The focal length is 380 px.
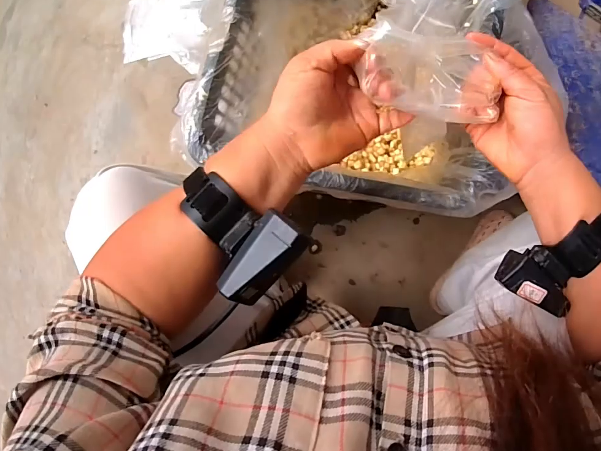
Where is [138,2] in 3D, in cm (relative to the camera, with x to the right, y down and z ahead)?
(-39.6, -51.4, 70.8)

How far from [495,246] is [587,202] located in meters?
0.40

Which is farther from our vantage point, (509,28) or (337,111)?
(509,28)

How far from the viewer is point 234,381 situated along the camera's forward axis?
0.18 meters

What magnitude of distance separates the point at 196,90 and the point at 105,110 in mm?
455

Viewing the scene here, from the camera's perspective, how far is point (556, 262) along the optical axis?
24.3cm

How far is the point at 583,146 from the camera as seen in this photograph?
0.53 metres

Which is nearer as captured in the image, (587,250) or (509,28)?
(587,250)

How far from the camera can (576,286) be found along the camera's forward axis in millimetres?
231

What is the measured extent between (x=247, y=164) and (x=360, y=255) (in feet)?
1.52

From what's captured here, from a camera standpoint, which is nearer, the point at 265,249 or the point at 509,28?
the point at 265,249

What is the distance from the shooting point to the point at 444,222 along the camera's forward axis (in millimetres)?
665

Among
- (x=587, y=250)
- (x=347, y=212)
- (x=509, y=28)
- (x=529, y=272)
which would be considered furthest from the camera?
(x=347, y=212)

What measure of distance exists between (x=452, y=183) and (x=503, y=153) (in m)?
0.15

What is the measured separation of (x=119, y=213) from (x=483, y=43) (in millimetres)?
326

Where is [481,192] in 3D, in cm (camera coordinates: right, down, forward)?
(20.3, -3.7, 39.0)

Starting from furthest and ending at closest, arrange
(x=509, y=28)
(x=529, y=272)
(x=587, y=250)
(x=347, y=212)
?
(x=347, y=212), (x=509, y=28), (x=529, y=272), (x=587, y=250)

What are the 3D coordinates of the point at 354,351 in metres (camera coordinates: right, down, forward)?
(0.031, 0.073, 0.209)

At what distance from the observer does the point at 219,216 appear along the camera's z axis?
0.836ft

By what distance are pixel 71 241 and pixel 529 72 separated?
438 mm

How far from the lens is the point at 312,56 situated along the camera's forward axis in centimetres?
24.8

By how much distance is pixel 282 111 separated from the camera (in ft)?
0.85

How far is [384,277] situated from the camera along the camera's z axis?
2.245 ft
